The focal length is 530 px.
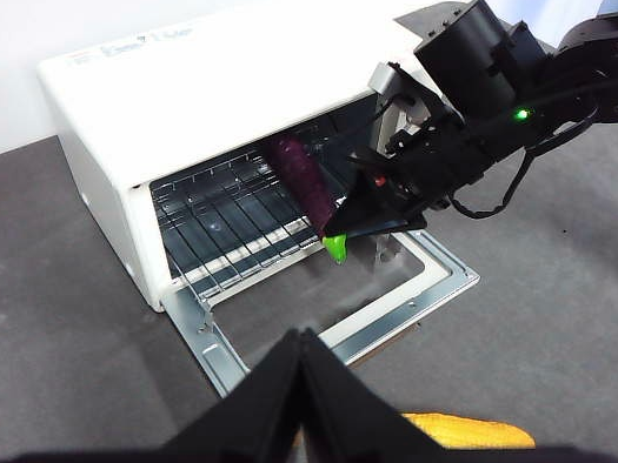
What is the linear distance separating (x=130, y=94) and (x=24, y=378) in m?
0.290

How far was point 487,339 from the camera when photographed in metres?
0.566

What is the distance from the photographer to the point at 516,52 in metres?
0.366

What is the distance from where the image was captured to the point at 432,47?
375mm

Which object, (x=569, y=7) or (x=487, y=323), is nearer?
(x=487, y=323)

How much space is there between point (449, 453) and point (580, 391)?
55.3 cm

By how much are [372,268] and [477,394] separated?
17.7 cm

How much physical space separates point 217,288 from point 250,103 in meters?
0.189

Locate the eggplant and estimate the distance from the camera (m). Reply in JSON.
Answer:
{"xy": [303, 181], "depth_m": 0.586}

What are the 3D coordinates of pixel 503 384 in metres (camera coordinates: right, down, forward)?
(0.191, 0.152, 0.530)

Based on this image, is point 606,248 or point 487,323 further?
point 606,248

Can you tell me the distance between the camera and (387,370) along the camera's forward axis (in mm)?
534

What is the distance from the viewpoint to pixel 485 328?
0.574m

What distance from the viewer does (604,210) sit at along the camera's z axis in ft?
2.316

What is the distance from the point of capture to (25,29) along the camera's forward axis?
653 mm

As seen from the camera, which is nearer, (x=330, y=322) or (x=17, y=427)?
(x=17, y=427)

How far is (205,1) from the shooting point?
2.558 feet

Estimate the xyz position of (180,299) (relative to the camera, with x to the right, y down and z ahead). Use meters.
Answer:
(-0.128, 0.068, 0.530)
